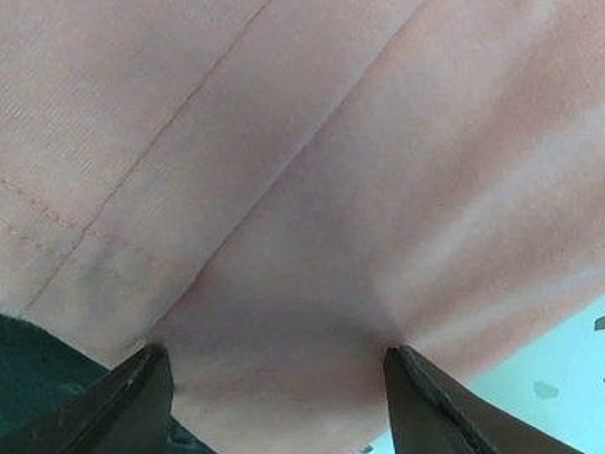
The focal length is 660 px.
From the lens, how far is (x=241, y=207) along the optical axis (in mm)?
123

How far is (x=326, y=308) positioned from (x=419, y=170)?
0.035m

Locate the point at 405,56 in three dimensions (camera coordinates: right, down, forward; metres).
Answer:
(0.017, -0.028, 0.113)

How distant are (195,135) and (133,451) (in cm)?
5.4

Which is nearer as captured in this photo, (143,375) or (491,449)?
(491,449)

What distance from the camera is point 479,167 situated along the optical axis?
0.125 metres

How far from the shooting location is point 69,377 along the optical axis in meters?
0.148

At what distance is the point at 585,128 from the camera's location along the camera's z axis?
0.401 feet

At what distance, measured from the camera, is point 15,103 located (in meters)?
0.104

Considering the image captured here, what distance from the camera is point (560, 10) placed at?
0.111 m

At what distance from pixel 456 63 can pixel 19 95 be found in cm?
7.2

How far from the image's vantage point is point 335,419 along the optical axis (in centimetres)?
15.6

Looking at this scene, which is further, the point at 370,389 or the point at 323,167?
the point at 370,389

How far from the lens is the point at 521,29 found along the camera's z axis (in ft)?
0.369

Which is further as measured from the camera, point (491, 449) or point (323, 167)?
point (323, 167)

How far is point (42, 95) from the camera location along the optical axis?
10.5cm

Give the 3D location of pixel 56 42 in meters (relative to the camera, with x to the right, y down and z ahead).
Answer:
(-0.037, -0.028, 0.100)

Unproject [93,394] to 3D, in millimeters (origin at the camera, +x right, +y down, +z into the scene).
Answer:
(-35, 28, 107)

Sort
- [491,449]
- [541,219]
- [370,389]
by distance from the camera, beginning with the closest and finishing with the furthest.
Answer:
1. [491,449]
2. [541,219]
3. [370,389]

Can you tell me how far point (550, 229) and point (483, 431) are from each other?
57 millimetres

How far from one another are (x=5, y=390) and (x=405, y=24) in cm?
11.7

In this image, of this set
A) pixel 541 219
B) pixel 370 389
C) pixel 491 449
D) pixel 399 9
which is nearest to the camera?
pixel 491 449

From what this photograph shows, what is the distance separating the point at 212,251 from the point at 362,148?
34 millimetres
